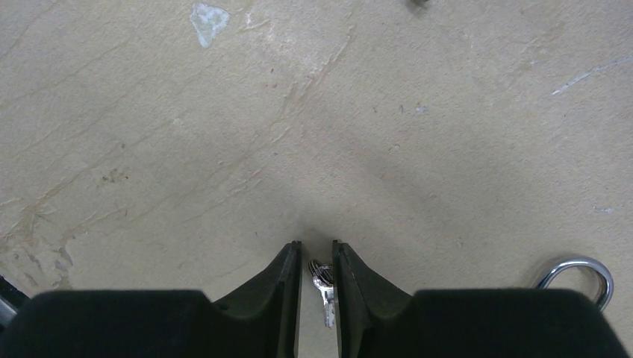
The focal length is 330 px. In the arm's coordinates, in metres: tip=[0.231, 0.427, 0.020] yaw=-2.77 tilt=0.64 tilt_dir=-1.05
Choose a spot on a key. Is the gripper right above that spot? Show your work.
Key: at (319, 270)
Spot straight below the gripper: (319, 236)
Error right in the image ≈ 0.001 m
Error up in the image ≈ -0.015 m
Image right, in the arm's axes = (cos(yaw), sin(yaw)) = (cos(-2.77), sin(-2.77)) = (-0.932, -0.363)
Image up, in the arm's axes = (-sin(yaw), cos(yaw)) = (0.363, -0.932)
Move = error right · image right + error up · image up = 0.001 · (-0.932, -0.363) + (-0.015) · (0.363, -0.932) = (-0.006, 0.014) m
Target = tip + move = (0.231, 0.427) + (-0.006, 0.014) = (0.225, 0.441) m
Distance to move = √((-0.006)² + 0.014²) = 0.015 m
Lined up (within 0.02 m)? 0.015 < 0.02, so yes
